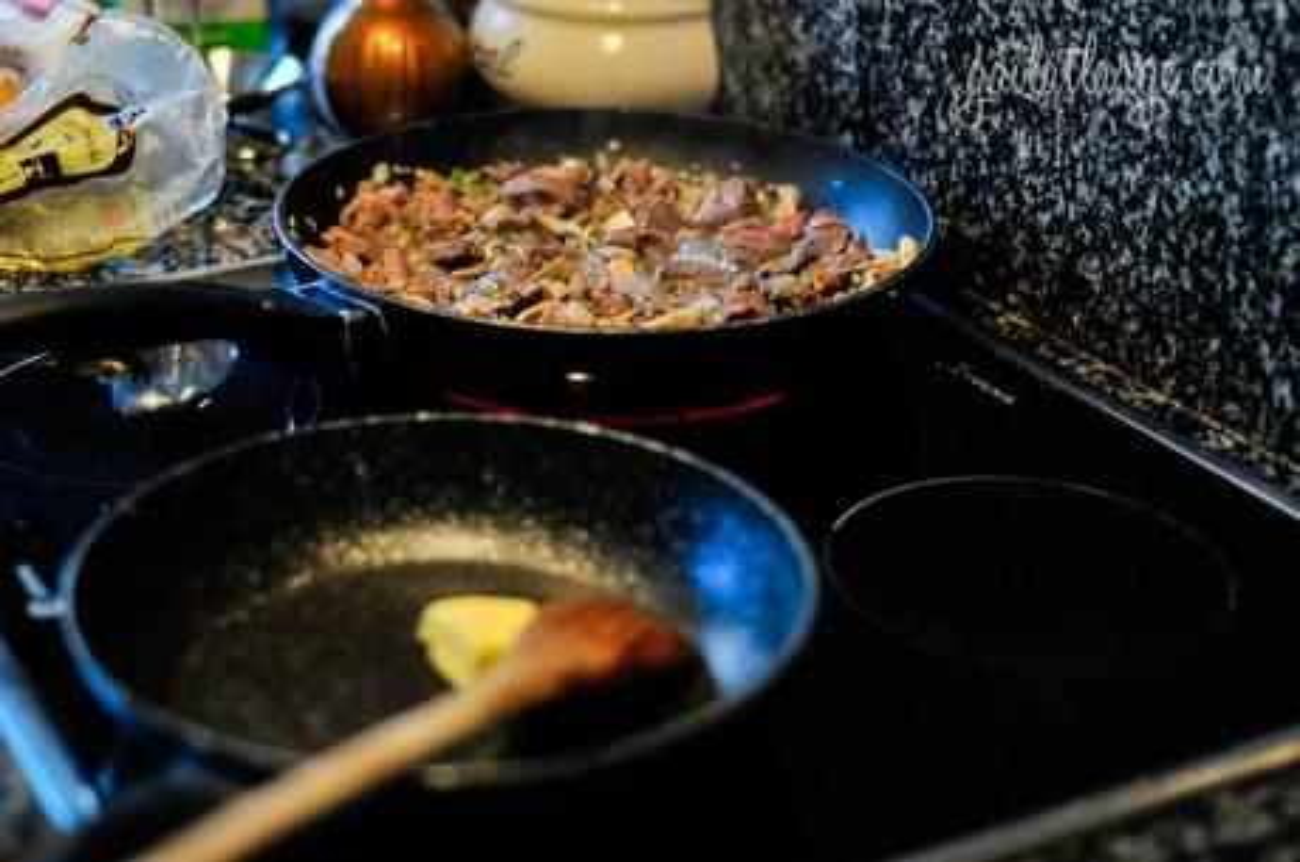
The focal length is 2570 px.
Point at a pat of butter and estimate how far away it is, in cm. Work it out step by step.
Position in the image: (473, 634)
Endpoints: (428, 651), (535, 606)
Size in pixels = sqrt((535 - 428)^2 + (651 - 606)^2) = 116 px
Physical size: about 3.7 cm
Depth = focal length * physical size / size in pixels = 2570 * 3.7 / 116 = 82.0 cm
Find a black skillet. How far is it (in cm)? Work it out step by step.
Position in the image: (402, 529)
Endpoints: (69, 603), (809, 558)
Size in pixels = sqrt((809 - 69)^2 + (603 - 558)^2) = 741 px
Physical size: about 24.6 cm
Depth = focal length * physical size / size in pixels = 2570 * 24.6 / 741 = 85.3 cm
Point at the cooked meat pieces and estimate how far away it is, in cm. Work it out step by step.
Position in the image: (597, 244)
Endpoints: (326, 233), (914, 255)
Size in pixels = sqrt((914 - 326)^2 + (255 - 233)^2) = 588 px
Physical size: about 25.6 cm
Depth = focal length * physical size / size in pixels = 2570 * 25.6 / 588 = 111.9 cm
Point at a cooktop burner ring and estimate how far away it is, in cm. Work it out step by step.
Position in the image: (1030, 575)
Endpoints: (826, 549), (1239, 600)
Size in pixels = sqrt((1239 - 826)^2 + (600 - 549)^2) = 416 px
Physical size: about 14.8 cm
Depth = focal length * physical size / size in pixels = 2570 * 14.8 / 416 = 91.4 cm
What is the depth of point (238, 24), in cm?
141.3
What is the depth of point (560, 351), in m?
0.946
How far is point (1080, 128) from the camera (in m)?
1.068
